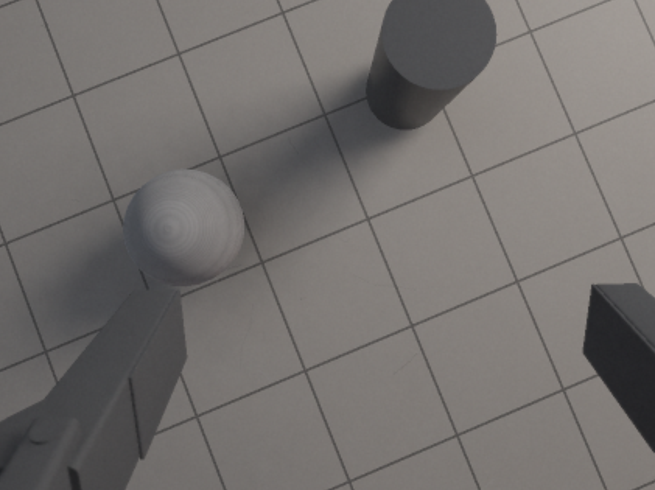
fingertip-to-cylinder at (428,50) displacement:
Right by 1 cm, up by 6 cm and forward by 4 cm
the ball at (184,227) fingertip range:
8 cm
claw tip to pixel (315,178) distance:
10 cm
